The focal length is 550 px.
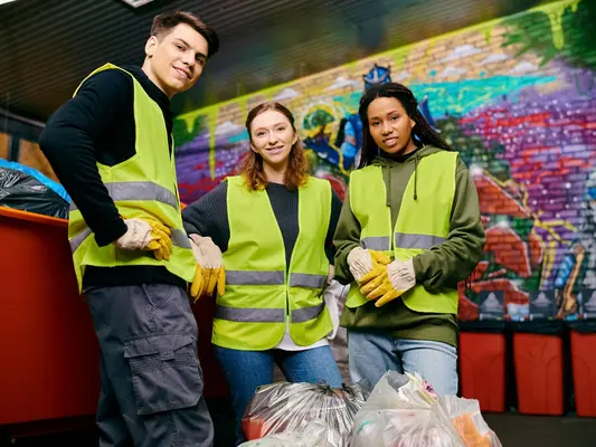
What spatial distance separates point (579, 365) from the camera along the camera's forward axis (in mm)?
4433

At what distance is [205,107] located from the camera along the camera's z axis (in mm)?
7274

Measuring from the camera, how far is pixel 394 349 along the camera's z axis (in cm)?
180

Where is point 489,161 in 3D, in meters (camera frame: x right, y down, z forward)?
(1.99, -0.64, 5.77)

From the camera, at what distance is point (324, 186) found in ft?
7.27

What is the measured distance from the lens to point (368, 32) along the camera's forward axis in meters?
5.89

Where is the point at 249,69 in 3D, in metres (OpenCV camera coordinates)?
(-0.55, -1.76, 6.35)

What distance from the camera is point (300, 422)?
1570mm

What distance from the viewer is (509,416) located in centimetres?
445

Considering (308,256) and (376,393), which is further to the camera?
(308,256)

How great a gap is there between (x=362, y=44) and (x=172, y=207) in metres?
5.03

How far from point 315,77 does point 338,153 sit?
99cm

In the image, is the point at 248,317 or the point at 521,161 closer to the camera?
the point at 248,317

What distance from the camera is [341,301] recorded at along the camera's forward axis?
8.96 ft

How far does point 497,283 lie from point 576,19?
107 inches

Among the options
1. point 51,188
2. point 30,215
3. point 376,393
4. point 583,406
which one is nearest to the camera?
point 376,393

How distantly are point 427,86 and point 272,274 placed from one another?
473 cm

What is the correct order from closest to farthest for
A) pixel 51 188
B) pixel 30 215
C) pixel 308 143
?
pixel 30 215 < pixel 51 188 < pixel 308 143

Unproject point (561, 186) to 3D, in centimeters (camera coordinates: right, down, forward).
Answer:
(258, -37, 544)

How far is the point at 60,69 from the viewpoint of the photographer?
599 centimetres

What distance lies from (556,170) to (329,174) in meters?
2.42

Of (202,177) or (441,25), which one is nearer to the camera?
(441,25)

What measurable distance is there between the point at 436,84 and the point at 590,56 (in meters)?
1.50
